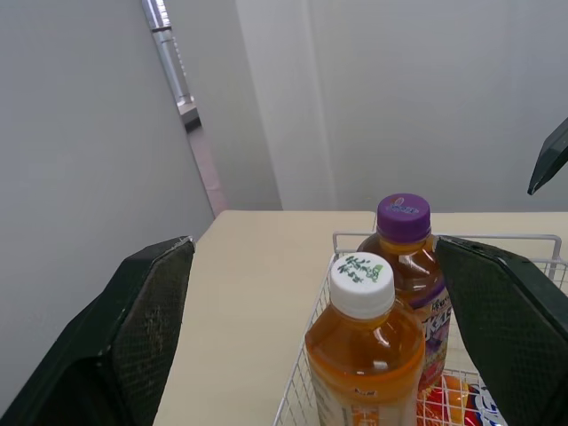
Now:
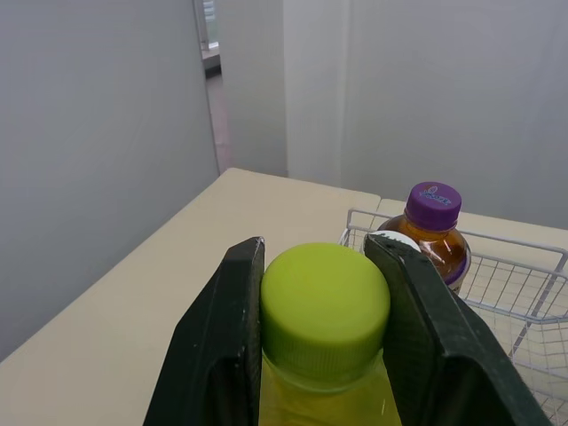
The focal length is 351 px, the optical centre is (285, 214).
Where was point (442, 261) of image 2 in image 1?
[426, 272]
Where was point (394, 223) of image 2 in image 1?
[372, 241]
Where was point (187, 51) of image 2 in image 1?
[164, 108]
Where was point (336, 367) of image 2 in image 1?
moved
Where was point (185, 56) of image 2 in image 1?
[163, 112]
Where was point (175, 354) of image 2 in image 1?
on the gripper
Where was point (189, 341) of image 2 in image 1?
on the gripper
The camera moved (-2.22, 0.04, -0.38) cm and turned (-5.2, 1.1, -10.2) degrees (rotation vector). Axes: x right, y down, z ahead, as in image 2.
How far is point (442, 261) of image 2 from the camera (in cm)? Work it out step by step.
In image 1: (426, 272)
Lens distortion: small
With the camera's turn undone = (426, 272) rotated by (5.2, -1.1, 10.2) degrees = (407, 262)
Shift in x = 407 - 442 = -35 px
Pixels from centre = 407 - 285 = 122 px
Depth = (focal length × move right - pixels from centre × move ahead) / shift = (351 × (-2.22) - 122 × (-0.38)) / (-35) = (-779.22 - (-46.36)) / (-35) = -732.86 / (-35) = 20.9 cm
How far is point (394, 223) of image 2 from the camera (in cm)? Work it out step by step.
In image 1: (372, 241)
Lens distortion: small
With the camera's turn undone = (372, 241) rotated by (5.2, -1.1, 10.2) degrees = (361, 223)
Shift in x = 361 - 394 = -33 px
Pixels from centre = 361 - 285 = 76 px
Depth = (focal length × move right - pixels from centre × move ahead) / shift = (351 × (-2.22) - 76 × (-0.38)) / (-33) = (-779.22 - (-28.88)) / (-33) = -750.34 / (-33) = 22.7 cm
